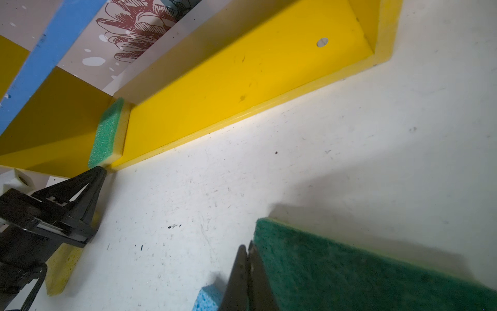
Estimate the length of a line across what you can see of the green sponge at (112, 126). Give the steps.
Physical size ≈ 12.3 cm
Edge pixels: (102, 166), (121, 97)
Size in the image = √((121 − 102)² + (166 − 97)²) = 72 px
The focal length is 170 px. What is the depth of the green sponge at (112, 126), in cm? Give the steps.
Depth = focal length × physical size ÷ size in the image = 170 × 12.3 ÷ 72 = 29.0 cm
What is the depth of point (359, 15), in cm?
14.3
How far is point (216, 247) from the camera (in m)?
0.164
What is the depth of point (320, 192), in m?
0.133
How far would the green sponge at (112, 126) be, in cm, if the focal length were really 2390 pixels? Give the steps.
Depth = focal length × physical size ÷ size in the image = 2390 × 12.3 ÷ 72 = 408.3 cm
